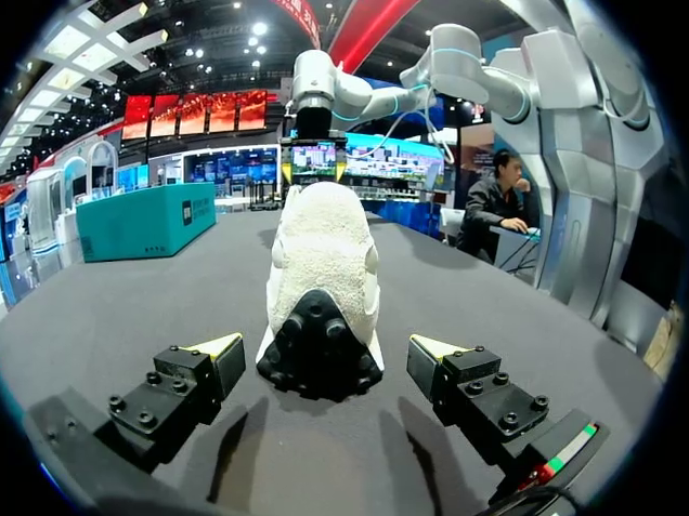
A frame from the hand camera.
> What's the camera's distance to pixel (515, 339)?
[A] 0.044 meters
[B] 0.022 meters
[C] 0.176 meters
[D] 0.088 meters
[C]
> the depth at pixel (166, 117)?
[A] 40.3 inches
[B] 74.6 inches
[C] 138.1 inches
[C]
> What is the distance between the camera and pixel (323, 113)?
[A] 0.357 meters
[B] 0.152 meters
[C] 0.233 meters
[A]
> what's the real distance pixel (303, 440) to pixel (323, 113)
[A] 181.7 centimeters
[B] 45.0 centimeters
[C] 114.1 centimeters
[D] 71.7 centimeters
[B]
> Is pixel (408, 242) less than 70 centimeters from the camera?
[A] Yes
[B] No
[A]
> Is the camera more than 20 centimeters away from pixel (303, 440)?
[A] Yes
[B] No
[B]
